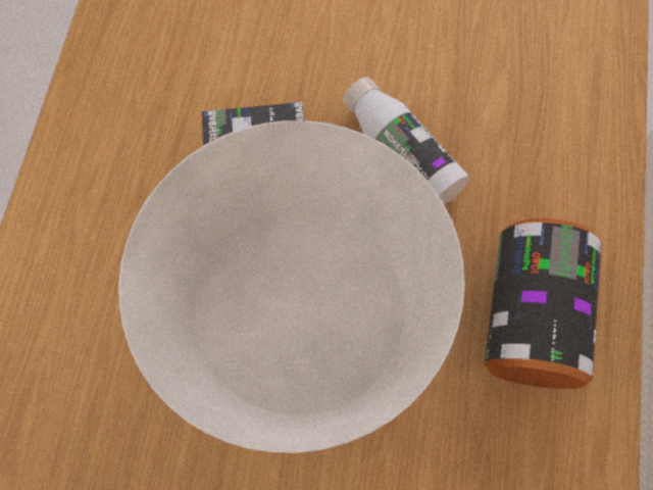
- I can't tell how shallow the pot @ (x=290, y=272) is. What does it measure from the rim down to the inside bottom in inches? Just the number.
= 3.7
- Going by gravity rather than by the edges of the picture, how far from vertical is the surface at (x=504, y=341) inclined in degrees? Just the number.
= 37
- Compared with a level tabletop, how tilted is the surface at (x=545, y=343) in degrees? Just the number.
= 8
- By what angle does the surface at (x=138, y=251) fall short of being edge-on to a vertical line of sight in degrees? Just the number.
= 18
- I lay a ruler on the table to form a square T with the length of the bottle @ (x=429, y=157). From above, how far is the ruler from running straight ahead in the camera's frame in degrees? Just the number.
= 53
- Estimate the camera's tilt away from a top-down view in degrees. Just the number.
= 20
